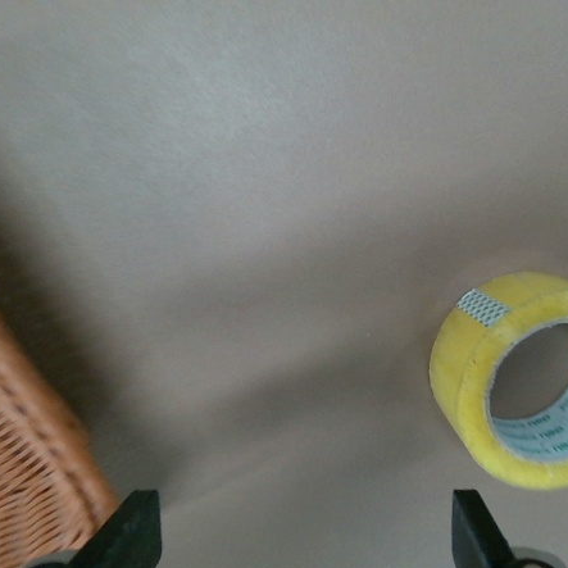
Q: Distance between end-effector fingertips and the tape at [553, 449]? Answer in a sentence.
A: The gap from the gripper tips to the tape is around 17.1cm.
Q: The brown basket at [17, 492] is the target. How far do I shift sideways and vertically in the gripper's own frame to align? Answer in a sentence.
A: In the tool frame, pointing the fingers straight at the brown basket at [17, 492] calls for a shift of 16.5cm left and 4.5cm down.
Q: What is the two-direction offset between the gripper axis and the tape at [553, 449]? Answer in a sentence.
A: In the gripper's frame, pointing the fingers straight at the tape at [553, 449] calls for a shift of 12.9cm right and 2.3cm down.
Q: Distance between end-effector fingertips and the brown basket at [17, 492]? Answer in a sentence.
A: The gap from the gripper tips to the brown basket is around 19.9cm.
